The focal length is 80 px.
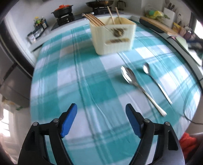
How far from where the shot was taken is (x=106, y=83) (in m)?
0.238

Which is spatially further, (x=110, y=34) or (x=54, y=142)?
(x=110, y=34)

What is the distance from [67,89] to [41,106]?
12.3 centimetres

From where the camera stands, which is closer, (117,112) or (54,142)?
(54,142)

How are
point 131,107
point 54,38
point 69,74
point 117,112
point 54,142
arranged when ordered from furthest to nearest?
point 54,38
point 69,74
point 117,112
point 131,107
point 54,142

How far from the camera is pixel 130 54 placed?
0.963 feet

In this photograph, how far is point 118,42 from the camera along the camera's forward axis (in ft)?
0.836

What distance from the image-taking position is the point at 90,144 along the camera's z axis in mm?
155

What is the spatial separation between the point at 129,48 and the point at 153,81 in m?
0.167

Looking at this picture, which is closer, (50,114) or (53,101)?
(50,114)

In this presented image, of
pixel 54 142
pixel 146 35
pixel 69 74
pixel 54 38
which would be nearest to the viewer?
pixel 54 142

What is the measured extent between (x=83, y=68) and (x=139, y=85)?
0.198 m

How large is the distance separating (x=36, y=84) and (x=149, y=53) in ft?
1.759

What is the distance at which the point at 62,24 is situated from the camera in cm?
51.3

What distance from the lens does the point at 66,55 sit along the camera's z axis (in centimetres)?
32.8

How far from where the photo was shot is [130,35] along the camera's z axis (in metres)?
0.234

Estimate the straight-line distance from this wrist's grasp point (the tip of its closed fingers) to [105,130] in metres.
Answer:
0.093

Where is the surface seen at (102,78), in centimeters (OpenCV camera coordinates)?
(0.3, -1.5, 24.6)

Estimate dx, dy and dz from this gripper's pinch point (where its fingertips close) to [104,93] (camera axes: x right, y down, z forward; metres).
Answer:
(0.011, -0.010, 0.093)

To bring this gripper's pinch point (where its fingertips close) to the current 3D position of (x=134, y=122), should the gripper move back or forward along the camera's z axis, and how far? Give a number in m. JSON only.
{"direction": "back", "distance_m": 0.054}

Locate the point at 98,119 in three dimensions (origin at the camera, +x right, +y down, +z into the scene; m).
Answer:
(-0.007, 0.092, 0.188)

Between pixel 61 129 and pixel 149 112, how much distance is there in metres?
0.214

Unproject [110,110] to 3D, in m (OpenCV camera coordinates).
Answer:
(0.024, 0.070, 0.197)

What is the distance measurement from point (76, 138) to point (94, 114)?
8.7 cm

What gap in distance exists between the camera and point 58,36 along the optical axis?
18.26 inches

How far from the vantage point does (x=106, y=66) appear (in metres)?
0.270

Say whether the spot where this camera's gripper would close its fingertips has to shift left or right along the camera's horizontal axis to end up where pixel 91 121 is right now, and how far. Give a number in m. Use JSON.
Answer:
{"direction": "left", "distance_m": 0.025}
